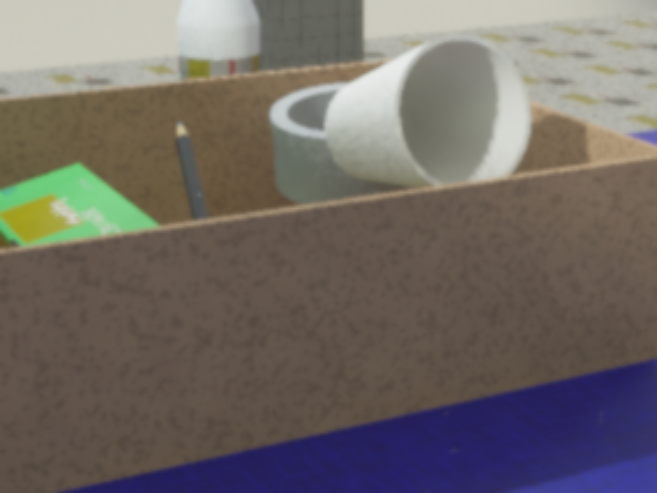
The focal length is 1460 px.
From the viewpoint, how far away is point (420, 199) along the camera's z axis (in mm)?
729

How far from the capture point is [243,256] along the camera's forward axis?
693 millimetres

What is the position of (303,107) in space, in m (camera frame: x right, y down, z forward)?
(-0.016, -0.092, 0.973)

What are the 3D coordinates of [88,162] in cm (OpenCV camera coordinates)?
(-15.5, -5.4, 96.0)

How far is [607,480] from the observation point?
0.689 m

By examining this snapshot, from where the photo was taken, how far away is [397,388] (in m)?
0.755

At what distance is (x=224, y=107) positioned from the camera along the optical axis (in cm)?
99.2

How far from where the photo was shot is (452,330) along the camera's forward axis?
2.495 ft

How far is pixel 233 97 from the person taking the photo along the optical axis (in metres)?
0.993

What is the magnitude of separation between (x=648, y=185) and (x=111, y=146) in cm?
36.0

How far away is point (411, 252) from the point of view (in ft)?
2.411

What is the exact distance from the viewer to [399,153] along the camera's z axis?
792mm

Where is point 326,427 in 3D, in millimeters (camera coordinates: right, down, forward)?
(-1, 92, 742)
